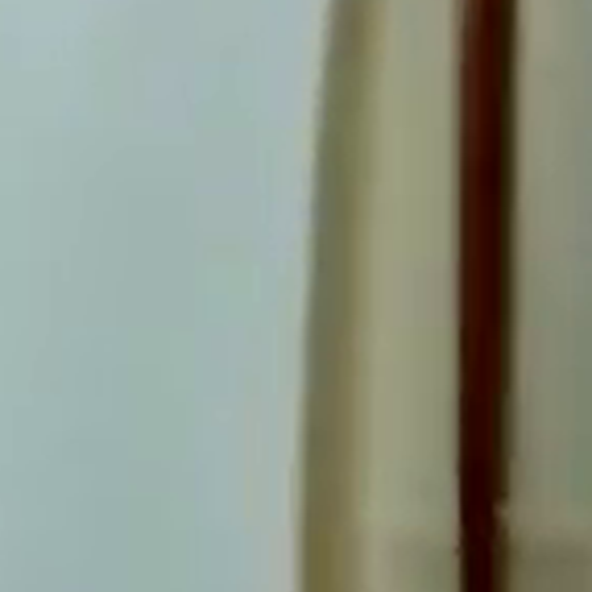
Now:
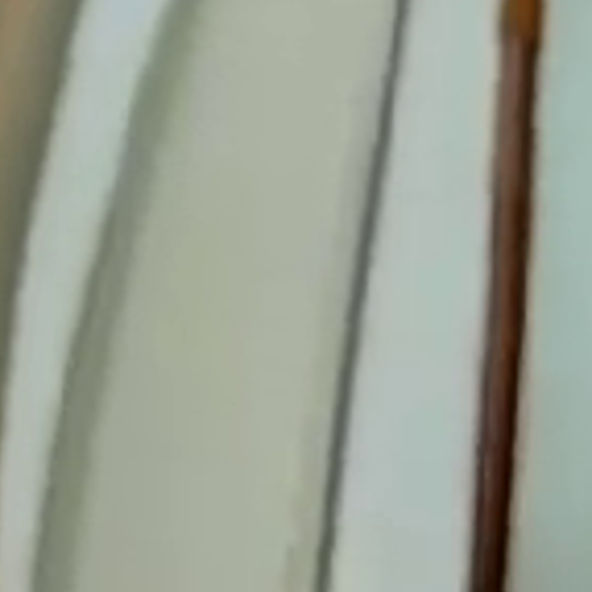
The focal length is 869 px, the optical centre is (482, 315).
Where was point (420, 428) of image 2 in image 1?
out of view
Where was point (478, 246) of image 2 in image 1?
out of view
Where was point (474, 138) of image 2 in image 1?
out of view
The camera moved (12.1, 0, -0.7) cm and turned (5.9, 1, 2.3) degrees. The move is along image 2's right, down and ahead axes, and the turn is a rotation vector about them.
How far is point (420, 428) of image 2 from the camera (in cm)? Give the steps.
Same point in image 1: out of view, so can't triangulate
Estimated depth ≈ 13.9 cm
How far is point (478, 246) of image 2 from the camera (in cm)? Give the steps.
Same point in image 1: out of view, so can't triangulate
Estimated depth ≈ 14.8 cm
